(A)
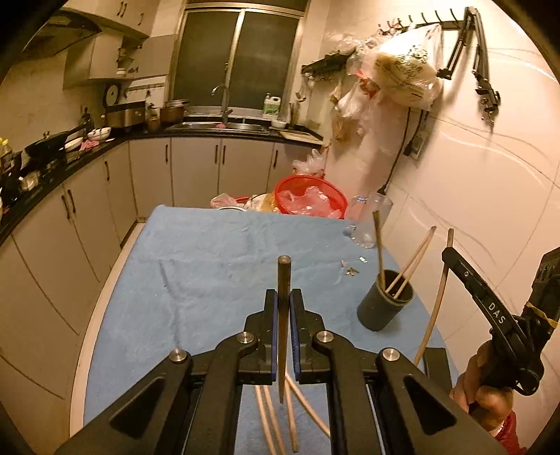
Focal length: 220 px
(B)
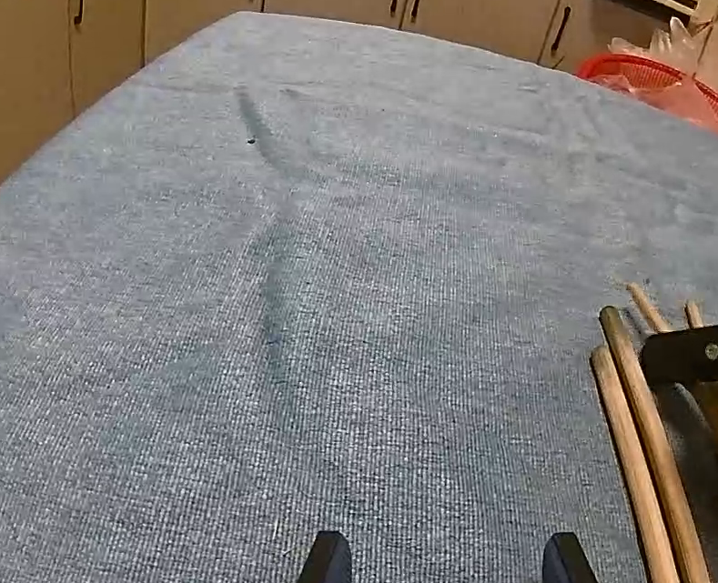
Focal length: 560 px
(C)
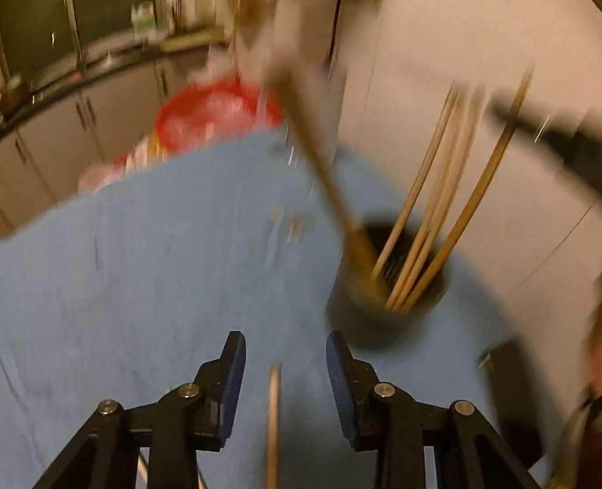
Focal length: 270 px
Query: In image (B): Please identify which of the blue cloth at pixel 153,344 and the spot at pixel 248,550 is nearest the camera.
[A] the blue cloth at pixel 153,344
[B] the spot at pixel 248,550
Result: B
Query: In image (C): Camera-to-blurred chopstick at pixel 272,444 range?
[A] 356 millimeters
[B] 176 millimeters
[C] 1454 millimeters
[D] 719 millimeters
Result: B
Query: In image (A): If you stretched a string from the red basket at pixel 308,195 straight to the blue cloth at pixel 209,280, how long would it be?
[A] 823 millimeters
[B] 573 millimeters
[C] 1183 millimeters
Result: B
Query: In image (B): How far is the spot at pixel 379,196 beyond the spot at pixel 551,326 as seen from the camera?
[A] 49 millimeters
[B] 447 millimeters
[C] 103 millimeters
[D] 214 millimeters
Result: A
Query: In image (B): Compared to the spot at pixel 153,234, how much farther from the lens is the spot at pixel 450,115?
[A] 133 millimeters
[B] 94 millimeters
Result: A
